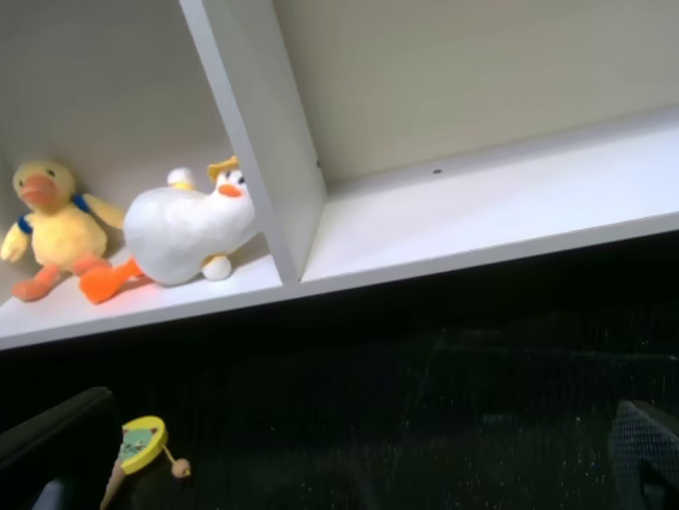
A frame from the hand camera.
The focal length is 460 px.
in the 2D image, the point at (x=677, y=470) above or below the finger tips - Below.
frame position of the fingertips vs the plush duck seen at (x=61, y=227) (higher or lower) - Lower.
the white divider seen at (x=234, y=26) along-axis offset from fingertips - 0.258 m.
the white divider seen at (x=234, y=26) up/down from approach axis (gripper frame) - Up by 0.065 m.
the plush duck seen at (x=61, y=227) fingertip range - 0.428 m.
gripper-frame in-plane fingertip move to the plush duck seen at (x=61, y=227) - Left by 0.268 m and down by 0.105 m.
